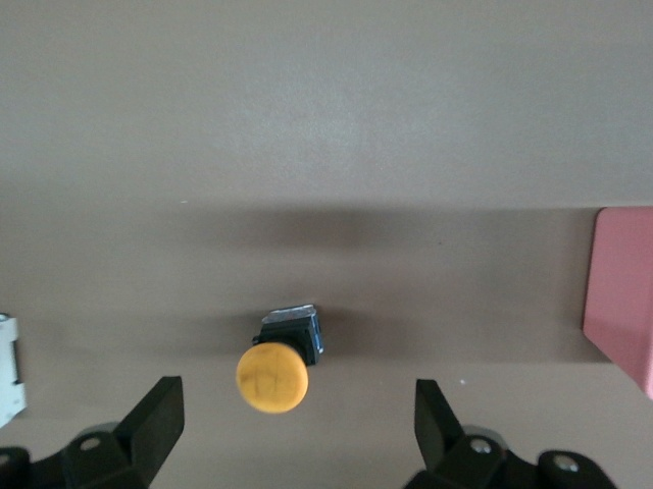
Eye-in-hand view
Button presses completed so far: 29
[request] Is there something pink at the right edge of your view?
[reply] Yes, a pink block-like object is at the right edge.
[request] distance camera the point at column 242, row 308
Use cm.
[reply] About 28.4 centimeters.
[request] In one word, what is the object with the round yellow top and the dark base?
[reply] Button
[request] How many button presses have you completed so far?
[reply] 29 button presses
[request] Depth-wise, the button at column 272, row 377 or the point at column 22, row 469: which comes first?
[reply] The point at column 22, row 469.
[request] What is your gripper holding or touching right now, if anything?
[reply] Nothing, it's empty
